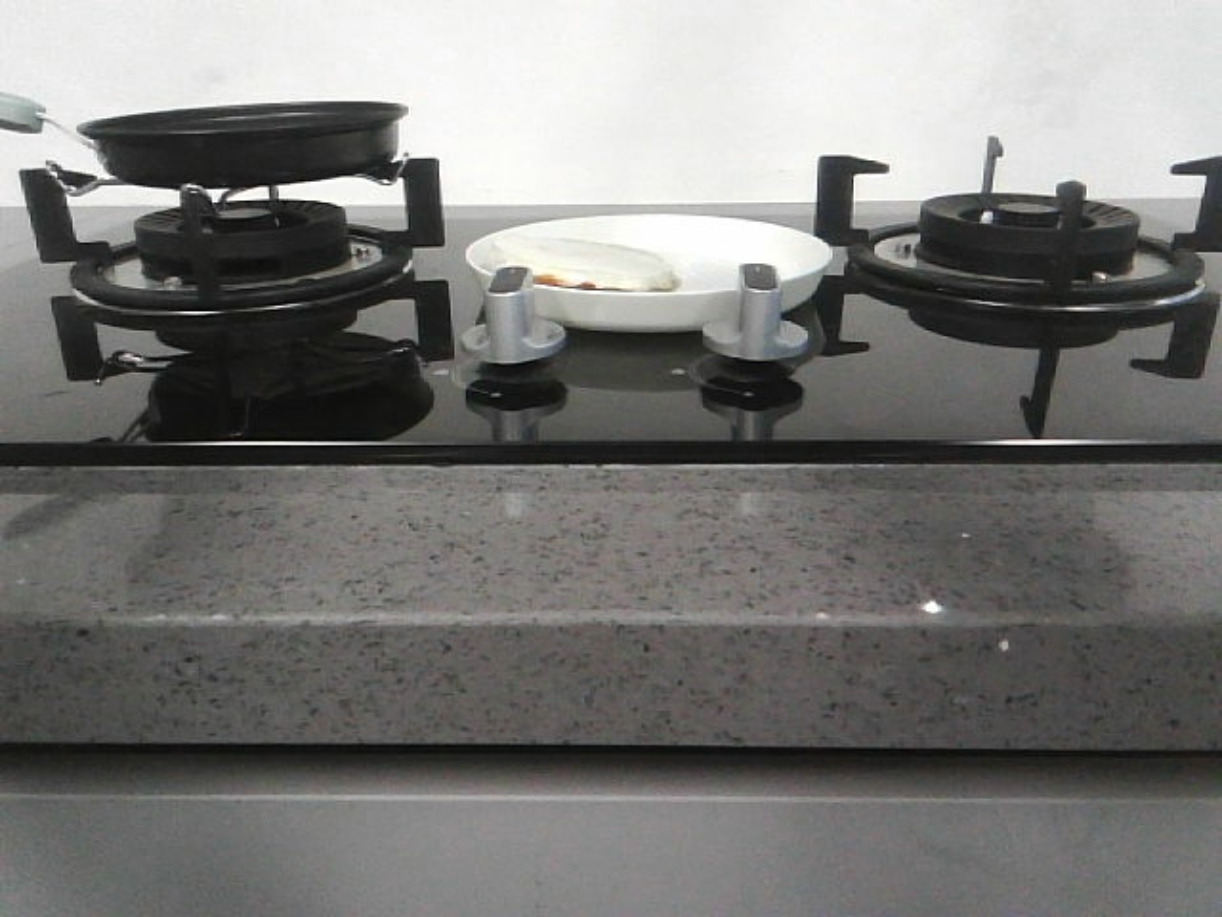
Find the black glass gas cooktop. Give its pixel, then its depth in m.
(627, 384), 0.411 m
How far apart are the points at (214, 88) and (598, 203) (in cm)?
32.4
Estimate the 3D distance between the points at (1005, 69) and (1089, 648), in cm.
65.4
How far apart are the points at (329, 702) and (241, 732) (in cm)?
2.6
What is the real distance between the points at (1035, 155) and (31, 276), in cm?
85.8
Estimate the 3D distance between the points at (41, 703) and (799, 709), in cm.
19.6
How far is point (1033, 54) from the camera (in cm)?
74.1
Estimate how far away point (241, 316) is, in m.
0.452
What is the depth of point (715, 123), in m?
0.760
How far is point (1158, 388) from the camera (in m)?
0.836
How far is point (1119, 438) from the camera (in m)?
0.848
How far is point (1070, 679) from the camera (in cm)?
23.6
